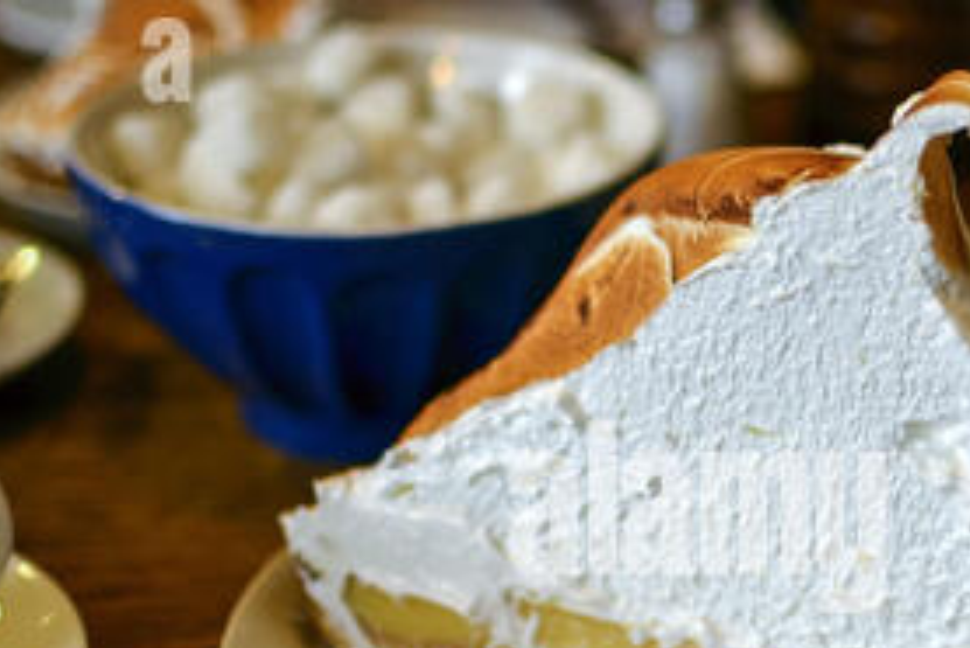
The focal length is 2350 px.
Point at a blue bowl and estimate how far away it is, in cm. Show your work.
Pixel: (344, 292)
Edge pixels: (155, 320), (653, 159)
Span in the image = sqrt((653 - 155)^2 + (320 - 159)^2) = 523 px
Real span: about 11.2 cm
Distance = focal length * real span / span in the image = 2350 * 11.2 / 523 = 50.3 cm
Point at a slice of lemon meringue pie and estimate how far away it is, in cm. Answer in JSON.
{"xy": [719, 471], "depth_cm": 43.3}
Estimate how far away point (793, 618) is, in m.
0.437
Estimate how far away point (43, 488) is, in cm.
53.1
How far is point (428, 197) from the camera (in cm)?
51.0
